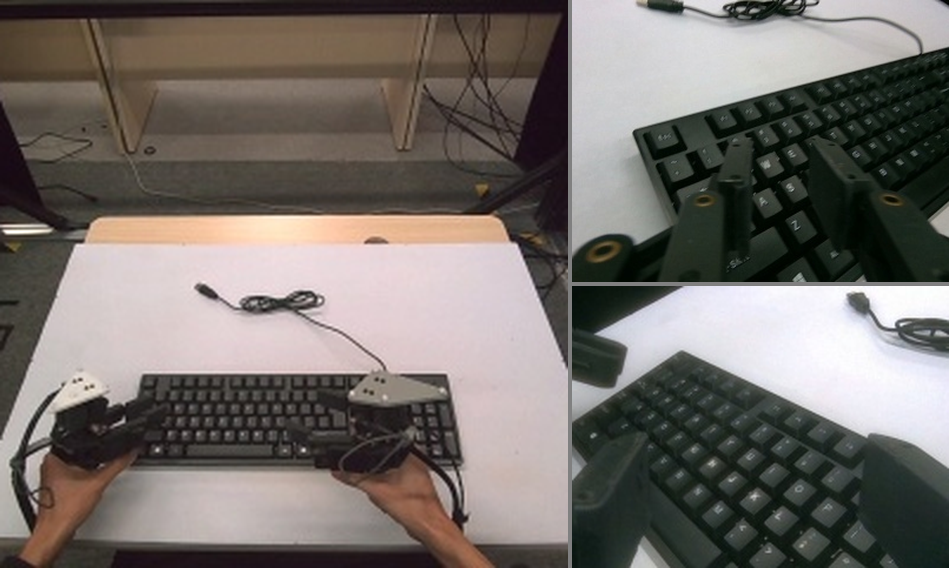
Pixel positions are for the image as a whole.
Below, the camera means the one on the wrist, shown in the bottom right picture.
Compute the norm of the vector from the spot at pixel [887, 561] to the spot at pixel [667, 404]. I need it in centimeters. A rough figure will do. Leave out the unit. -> 18
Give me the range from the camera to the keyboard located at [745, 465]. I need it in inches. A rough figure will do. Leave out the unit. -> 8
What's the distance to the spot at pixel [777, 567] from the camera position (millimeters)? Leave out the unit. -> 164
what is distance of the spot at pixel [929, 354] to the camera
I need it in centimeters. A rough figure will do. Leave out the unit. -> 30
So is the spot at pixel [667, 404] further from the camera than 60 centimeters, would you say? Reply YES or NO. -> NO
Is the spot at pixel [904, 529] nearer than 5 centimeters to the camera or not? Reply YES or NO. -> NO
